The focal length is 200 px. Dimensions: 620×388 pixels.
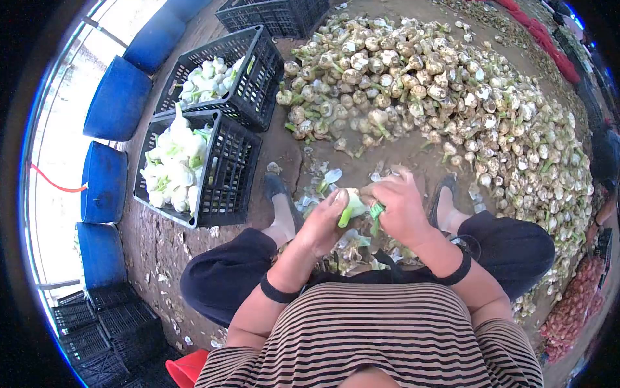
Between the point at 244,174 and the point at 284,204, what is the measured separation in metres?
0.16

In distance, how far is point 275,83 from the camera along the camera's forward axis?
613 mm

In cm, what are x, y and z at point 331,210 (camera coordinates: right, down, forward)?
(3.2, 2.4, 29.8)

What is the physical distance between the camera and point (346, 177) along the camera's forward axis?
0.70m

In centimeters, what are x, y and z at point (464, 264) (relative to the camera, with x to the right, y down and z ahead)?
(22.9, 10.6, 22.0)

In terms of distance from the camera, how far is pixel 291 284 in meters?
0.29

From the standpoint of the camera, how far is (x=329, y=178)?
0.67 meters

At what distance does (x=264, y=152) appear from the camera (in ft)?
2.08

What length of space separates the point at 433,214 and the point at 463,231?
0.435ft

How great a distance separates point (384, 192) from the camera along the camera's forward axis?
26.0cm

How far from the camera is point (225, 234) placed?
648mm

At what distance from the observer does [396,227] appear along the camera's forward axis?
24.8cm

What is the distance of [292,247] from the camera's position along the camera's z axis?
29.8 cm

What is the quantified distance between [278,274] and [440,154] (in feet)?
2.23

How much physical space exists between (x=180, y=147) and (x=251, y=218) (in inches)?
12.43

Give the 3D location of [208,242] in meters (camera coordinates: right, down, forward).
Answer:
(-0.389, 0.181, 0.679)
